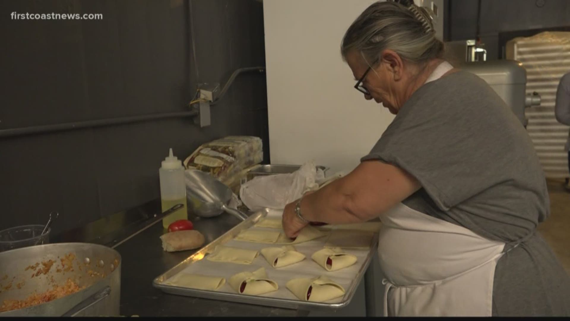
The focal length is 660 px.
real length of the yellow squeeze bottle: 0.21 metres
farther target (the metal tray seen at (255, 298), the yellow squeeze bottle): the yellow squeeze bottle
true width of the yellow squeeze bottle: 0.07 metres
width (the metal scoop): 0.12 metres
